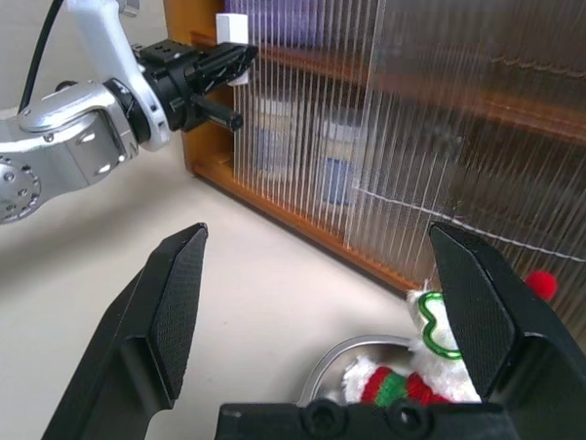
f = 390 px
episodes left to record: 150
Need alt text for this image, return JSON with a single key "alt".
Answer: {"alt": "Robot arm gripping at a white handle on a wooden cabinet with ribbed clear doors, with a white plush and a metal bowl in the foreground"}
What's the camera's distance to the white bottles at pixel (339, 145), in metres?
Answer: 0.292
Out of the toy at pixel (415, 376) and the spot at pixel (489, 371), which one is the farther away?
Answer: toy at pixel (415, 376)
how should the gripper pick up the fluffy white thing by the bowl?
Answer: Gently, around its soft body.
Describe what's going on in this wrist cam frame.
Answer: A second robot arm with a black gripper is at a white handle on the ribbed, see-through door of a wooden cabinet. Below, on a pale surface, a fluffy white plush with a red and green striped part sits at a metal bowl. The camera's own black gripper fingers frame the view.
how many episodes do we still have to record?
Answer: There are 150 episodes left to record.
